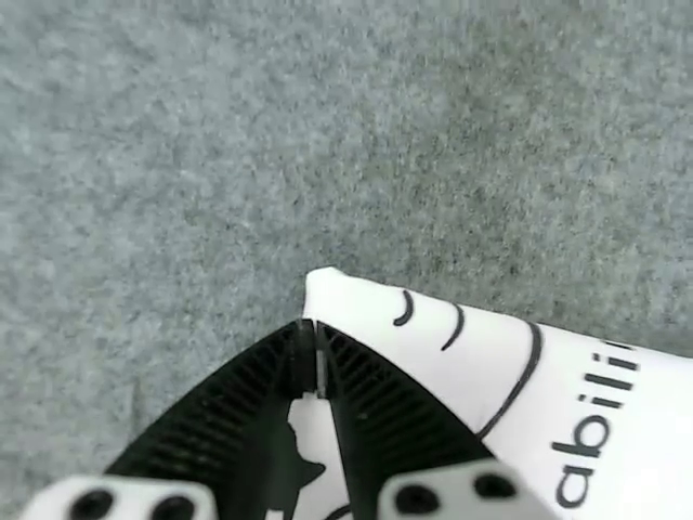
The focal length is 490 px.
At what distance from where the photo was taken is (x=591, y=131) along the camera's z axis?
6.29 inches

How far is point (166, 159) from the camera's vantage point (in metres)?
0.131

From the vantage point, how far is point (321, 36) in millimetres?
139

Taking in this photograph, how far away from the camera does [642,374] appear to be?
0.149 meters

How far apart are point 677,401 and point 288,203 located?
134 millimetres

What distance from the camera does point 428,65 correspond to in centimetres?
14.7

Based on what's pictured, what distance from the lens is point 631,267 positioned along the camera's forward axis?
166mm

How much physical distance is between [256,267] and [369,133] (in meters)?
0.051

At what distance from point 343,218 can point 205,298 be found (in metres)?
0.045

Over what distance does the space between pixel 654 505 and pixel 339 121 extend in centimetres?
15.4

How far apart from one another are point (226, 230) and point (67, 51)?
0.060 metres

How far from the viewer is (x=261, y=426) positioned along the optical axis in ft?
0.314

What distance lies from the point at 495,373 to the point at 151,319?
0.316 ft

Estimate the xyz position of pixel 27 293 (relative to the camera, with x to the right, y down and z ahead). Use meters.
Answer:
(-0.077, 0.010, 0.124)

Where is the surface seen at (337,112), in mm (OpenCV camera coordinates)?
(1, -40, 141)

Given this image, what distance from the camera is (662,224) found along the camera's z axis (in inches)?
6.60

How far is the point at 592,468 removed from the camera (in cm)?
14.8

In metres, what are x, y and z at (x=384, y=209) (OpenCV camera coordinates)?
(0.015, -0.013, 0.145)
